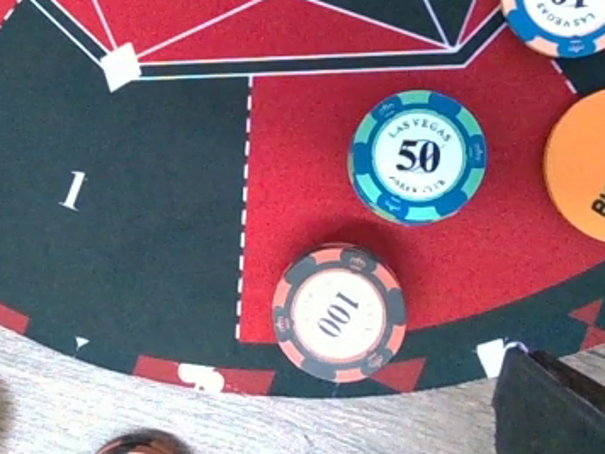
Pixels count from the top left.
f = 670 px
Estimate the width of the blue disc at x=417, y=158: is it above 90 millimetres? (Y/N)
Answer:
N
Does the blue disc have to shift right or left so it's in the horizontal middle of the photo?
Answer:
Left
